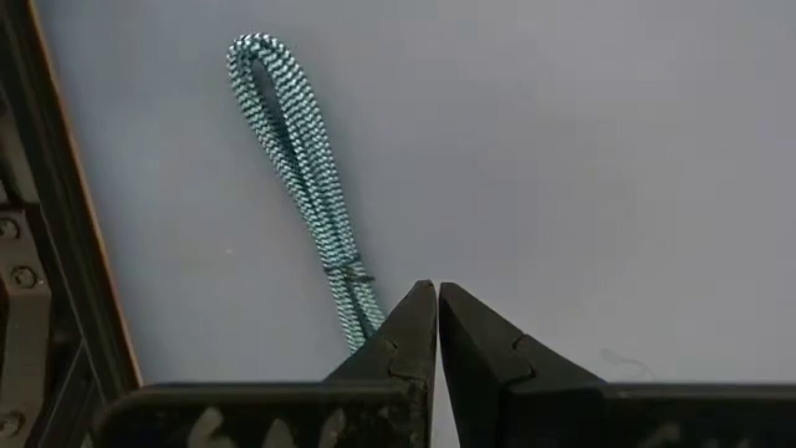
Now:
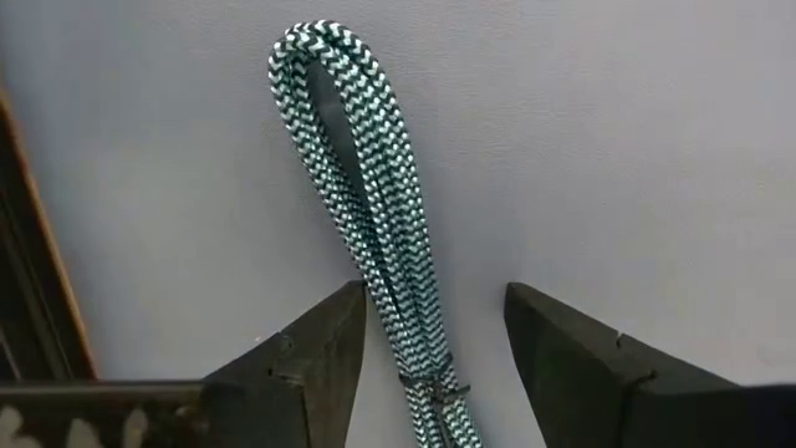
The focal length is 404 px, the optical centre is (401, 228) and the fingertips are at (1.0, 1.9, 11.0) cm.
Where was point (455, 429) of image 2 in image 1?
[364, 303]
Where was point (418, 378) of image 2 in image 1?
[335, 267]
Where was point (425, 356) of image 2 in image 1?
[342, 250]
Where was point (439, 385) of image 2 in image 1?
[351, 271]
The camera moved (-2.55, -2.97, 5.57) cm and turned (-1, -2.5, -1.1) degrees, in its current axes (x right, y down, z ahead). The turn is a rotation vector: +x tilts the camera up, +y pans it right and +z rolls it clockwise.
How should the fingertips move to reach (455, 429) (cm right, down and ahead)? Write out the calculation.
Match in image 1: (364, 303)
Lens distortion: small
Without the rotation = (364, 303) rotated by (1, 2.5, 1.1) degrees = (380, 295)
Disparity in y = 295 - 429 = -134 px
Pixels from centre = 295 - 228 = 67 px
Depth = (focal length * move down - pixels from centre * move ahead) / disparity = (404 * (-2.97) - 67 * 5.57) / (-134) = (-1199.88 - 373.19) / (-134) = -1573.07 / (-134) = 11.7 cm
Right of the camera = (x - centre x) * depth / focal length = (455 - 401) * 11.7 / 404 = 1.6 cm
Down from the camera = (y - centre y) * depth / focal length = (429 - 228) * 11.7 / 404 = 5.8 cm
Offset = (right, down, depth) - fingertips = (1.6, 5.8, 11.7) - (1.0, 1.9, 11.0) = (0.6, 3.9, 0.7) cm
Would the fingertips close on that exact spot? no
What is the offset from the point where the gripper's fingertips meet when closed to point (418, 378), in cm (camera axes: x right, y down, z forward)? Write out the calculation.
Match in image 1: (335, 267)
Lens distortion: small
Without the rotation = (335, 267) rotated by (1, 2.5, 1.1) degrees = (352, 259)
Disparity in y = 259 - 378 = -119 px
Pixels from centre = 259 - 228 = 31 px
Depth = (focal length * move down - pixels from centre * move ahead) / disparity = (404 * (-2.97) - 31 * 5.57) / (-119) = (-1199.88 - 172.67) / (-119) = -1372.55 / (-119) = 11.5 cm
Right of the camera = (x - centre x) * depth / focal length = (418 - 401) * 11.5 / 404 = 0.5 cm
Down from the camera = (y - centre y) * depth / focal length = (378 - 228) * 11.5 / 404 = 4.3 cm
Offset = (right, down, depth) - fingertips = (0.5, 4.3, 11.5) - (1.0, 1.9, 11.0) = (-0.5, 2.4, 0.5) cm
Would the fingertips close on that exact spot? no
